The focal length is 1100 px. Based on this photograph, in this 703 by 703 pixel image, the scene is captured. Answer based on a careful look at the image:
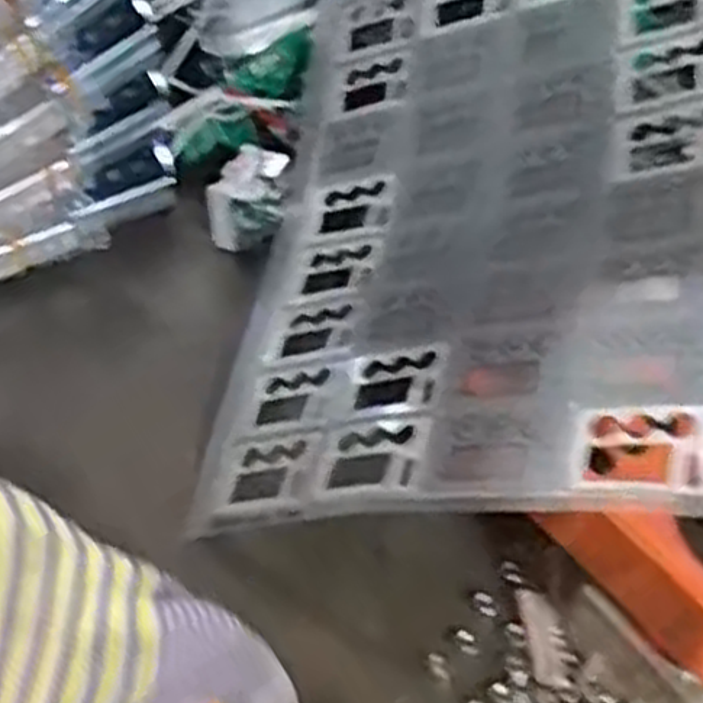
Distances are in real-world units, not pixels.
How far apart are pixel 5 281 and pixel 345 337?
148 mm

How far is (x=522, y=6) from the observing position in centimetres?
45.5

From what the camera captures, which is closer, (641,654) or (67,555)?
(67,555)

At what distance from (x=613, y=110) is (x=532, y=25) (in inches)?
2.41

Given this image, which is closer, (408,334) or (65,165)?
(408,334)

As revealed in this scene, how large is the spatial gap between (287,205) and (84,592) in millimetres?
256

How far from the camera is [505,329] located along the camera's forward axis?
0.363 metres

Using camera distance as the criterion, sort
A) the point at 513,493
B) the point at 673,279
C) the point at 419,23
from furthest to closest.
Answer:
the point at 419,23 → the point at 673,279 → the point at 513,493

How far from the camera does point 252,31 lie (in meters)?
0.515

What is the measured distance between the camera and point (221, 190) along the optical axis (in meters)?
0.461

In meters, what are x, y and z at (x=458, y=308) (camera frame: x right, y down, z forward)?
(0.036, -0.015, 0.380)

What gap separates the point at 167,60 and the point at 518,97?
14.1 cm

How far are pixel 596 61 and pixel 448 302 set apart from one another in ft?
0.378

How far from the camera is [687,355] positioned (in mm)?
328

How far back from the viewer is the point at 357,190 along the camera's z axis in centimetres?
45.5

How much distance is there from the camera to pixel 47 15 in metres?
0.388

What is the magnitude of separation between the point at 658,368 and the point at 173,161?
23.9cm

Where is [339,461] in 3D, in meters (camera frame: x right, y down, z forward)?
(-0.004, 0.036, 0.356)

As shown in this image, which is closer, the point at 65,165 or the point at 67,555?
the point at 67,555

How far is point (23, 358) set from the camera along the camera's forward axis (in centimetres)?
45.4

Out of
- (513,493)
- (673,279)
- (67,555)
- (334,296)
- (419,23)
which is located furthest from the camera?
(419,23)

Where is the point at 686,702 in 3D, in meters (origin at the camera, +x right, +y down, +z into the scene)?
(0.099, 0.105, 0.329)

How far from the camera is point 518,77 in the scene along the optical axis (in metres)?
0.441
